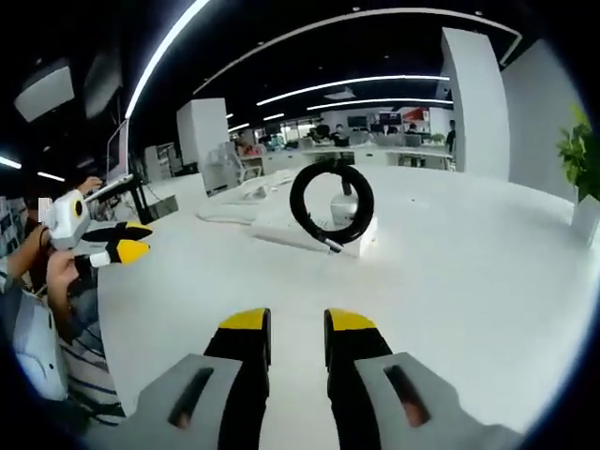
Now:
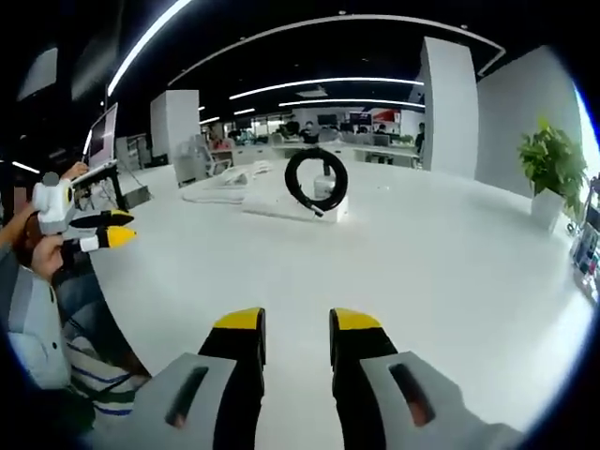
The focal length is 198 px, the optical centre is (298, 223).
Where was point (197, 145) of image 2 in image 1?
[226, 153]
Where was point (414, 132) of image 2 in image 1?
[445, 130]
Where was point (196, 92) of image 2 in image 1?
[222, 100]
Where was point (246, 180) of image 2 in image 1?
[265, 194]
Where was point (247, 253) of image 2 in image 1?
[244, 296]
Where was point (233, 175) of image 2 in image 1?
[252, 188]
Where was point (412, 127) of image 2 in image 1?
[443, 124]
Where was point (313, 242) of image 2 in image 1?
[326, 284]
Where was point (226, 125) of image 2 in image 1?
[256, 131]
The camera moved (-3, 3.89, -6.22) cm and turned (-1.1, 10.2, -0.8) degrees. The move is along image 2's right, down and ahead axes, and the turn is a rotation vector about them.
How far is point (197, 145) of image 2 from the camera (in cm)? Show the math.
In image 1: (226, 153)
Lens distortion: too large to triangulate
Estimated depth ≈ 314.6 cm
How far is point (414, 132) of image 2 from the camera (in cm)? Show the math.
In image 1: (445, 130)
Lens distortion: too large to triangulate
Estimated depth ≈ 390.7 cm
